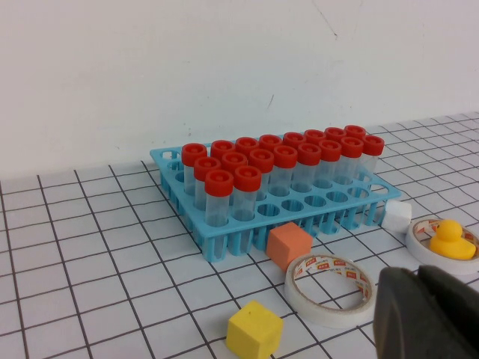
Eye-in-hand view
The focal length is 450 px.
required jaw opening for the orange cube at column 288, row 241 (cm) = 4.8
